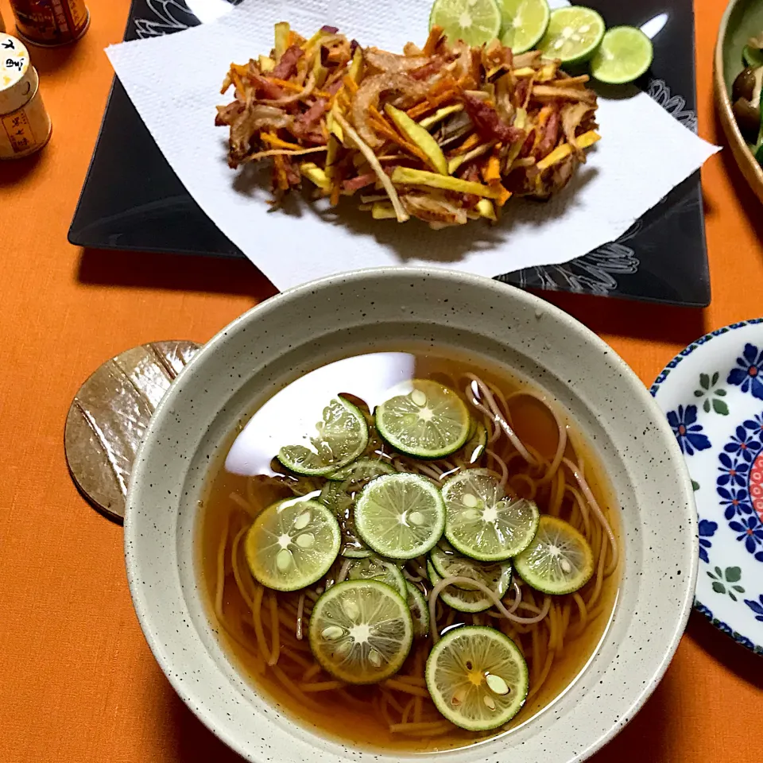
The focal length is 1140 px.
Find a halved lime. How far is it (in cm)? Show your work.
Position in the image: (477, 678)
Endpoints: (449, 631), (505, 722)
Size in pixels = sqrt((505 - 449)**2 + (722 - 631)**2) = 107 px
Real size ~ 4.1 cm
Distance = focal length * real size / size in pixels = 1140 * 4.1 / 107 = 43.7 cm
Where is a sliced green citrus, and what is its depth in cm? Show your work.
Position in the image: (361, 631)
Endpoints: (327, 590), (394, 672)
Size in pixels = sqrt((394 - 327)**2 + (672 - 590)**2) = 106 px
Real size ~ 4.1 cm
Distance = focal length * real size / size in pixels = 1140 * 4.1 / 106 = 44.1 cm
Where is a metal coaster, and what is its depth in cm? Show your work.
Position in the image: (118, 419)
Endpoints: (83, 493), (154, 342)
Size in pixels = sqrt((154 - 83)**2 + (493 - 342)**2) = 167 px
Real size ~ 7.6 cm
Distance = focal length * real size / size in pixels = 1140 * 7.6 / 167 = 51.9 cm
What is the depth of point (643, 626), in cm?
41.0
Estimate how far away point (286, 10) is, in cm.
63.6
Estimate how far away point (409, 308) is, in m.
0.461
